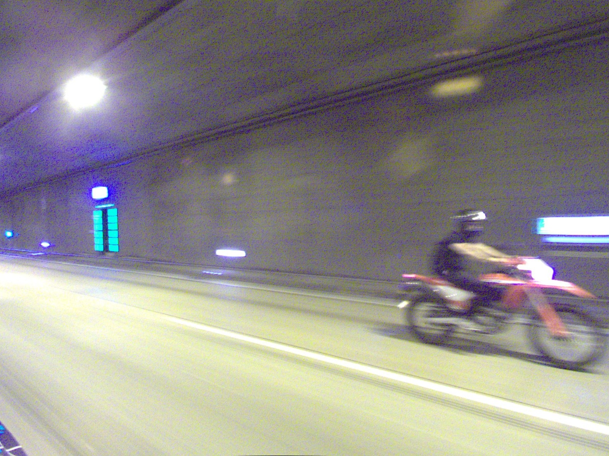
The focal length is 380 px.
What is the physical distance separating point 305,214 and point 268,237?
1653mm

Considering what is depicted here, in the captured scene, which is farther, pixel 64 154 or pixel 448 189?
pixel 64 154

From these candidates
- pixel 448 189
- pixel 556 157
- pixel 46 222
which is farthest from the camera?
pixel 46 222

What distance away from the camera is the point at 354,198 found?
10.0 m

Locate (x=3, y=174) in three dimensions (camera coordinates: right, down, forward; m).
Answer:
(-18.99, -3.31, 22.92)

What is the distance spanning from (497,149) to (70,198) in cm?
2313

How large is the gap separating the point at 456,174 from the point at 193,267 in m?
9.70

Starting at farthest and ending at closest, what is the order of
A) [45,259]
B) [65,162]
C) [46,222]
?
[46,222] → [45,259] → [65,162]

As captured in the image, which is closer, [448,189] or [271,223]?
[448,189]

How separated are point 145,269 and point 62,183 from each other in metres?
12.8

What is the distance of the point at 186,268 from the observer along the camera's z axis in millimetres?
13923

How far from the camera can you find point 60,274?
13376 millimetres

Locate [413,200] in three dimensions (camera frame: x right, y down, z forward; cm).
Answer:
(257, -63, 911)

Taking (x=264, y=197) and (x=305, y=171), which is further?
(x=264, y=197)

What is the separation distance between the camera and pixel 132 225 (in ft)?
57.3

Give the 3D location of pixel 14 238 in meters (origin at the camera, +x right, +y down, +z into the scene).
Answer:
(-24.76, 0.89, 31.09)

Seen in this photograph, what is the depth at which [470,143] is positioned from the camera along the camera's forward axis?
27.3ft

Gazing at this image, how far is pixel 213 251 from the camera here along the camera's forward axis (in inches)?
544

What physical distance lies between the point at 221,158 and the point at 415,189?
7.16 meters

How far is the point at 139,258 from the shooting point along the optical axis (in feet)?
56.6

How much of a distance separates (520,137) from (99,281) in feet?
38.8

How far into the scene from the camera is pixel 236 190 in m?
12.9

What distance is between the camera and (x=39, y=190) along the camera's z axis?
26.2 m
